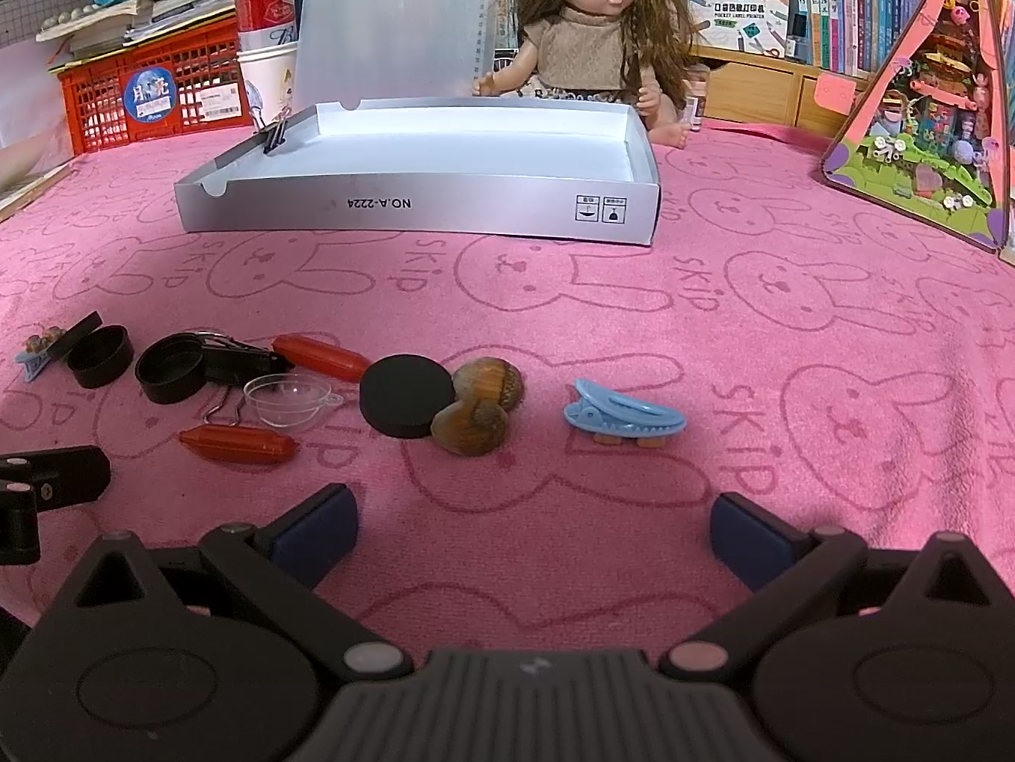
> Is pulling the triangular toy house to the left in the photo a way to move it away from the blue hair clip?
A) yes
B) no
B) no
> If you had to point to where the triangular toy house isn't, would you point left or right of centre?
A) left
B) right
A) left
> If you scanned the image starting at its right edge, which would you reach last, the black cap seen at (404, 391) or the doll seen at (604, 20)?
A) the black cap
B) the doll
A) the black cap
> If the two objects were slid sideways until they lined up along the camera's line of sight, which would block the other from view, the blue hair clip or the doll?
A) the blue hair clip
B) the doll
A) the blue hair clip
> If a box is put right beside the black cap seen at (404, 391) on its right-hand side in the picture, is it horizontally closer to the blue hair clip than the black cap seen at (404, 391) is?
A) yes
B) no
A) yes
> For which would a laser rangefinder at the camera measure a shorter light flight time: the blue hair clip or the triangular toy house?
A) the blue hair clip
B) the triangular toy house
A) the blue hair clip
